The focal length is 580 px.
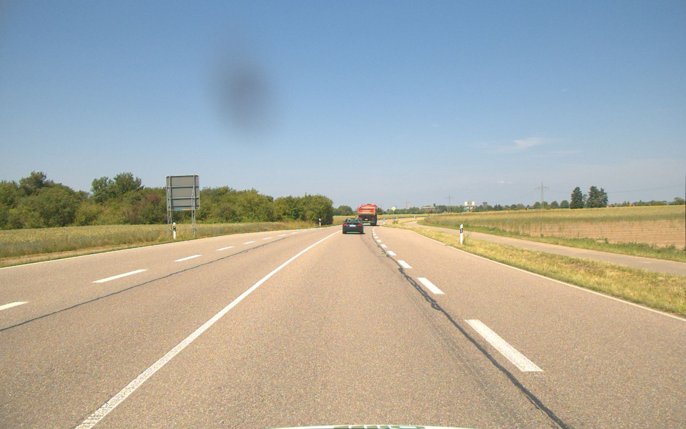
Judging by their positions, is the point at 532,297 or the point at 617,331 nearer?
the point at 617,331

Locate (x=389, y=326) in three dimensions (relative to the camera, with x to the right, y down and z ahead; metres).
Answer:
(0.57, 1.55, 8.16)

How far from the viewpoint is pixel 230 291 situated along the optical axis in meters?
11.6

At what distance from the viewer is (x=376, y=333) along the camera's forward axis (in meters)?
7.64

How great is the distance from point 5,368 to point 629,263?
18.3 meters

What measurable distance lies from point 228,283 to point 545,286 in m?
7.26

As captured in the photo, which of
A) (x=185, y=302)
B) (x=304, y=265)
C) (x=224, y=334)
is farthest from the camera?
(x=304, y=265)

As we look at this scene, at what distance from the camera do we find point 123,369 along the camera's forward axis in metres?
5.74

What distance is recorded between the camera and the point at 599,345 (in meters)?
7.05

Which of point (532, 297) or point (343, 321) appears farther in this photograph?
point (532, 297)

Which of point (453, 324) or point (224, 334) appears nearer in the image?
point (224, 334)

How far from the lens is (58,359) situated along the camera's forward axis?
241 inches

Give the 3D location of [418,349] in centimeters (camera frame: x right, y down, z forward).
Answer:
(82, 155, 678)

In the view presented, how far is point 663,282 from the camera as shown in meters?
14.2

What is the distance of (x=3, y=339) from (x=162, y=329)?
6.04 ft

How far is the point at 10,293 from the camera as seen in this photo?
11.1 meters

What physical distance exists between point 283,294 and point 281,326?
3280 mm

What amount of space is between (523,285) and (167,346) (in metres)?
9.23

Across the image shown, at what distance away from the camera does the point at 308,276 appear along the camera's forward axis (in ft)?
47.8

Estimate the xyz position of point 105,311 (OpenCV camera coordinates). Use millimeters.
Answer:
(-3830, 1519, 9105)

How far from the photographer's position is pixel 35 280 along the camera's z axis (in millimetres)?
13279

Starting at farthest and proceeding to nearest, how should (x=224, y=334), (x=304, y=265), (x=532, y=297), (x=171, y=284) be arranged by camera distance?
(x=304, y=265), (x=171, y=284), (x=532, y=297), (x=224, y=334)

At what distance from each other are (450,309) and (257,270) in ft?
25.3
